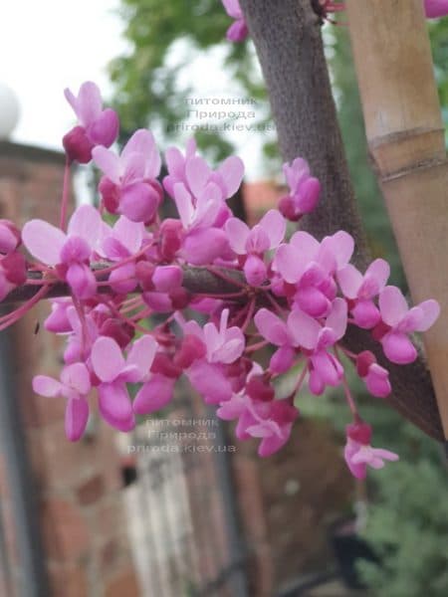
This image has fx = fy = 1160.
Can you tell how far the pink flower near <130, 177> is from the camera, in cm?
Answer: 18.3 centimetres.
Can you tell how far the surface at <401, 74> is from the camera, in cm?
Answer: 19.1 centimetres.
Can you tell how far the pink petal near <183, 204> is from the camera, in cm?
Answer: 18.2 centimetres.
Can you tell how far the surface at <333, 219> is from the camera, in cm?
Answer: 20.9 centimetres.
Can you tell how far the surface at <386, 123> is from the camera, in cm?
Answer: 19.6 centimetres.
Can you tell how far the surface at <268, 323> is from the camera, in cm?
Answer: 18.8 centimetres.
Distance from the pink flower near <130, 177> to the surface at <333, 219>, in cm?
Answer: 4.4 centimetres.
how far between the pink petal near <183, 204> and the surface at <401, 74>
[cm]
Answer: 4.3 centimetres.
